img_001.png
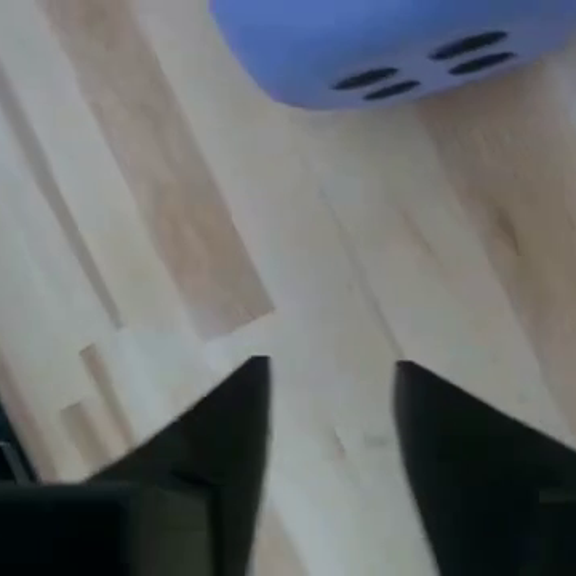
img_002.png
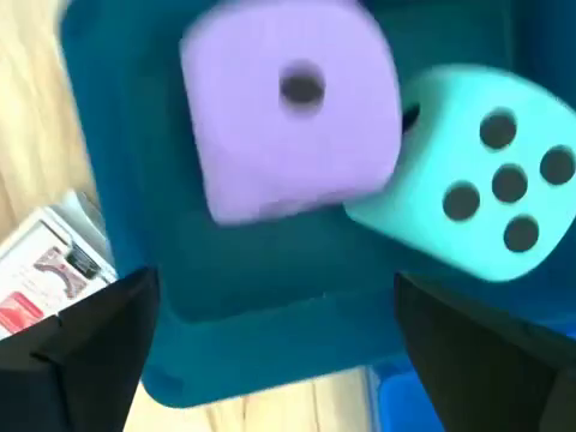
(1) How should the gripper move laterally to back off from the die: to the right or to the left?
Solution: left
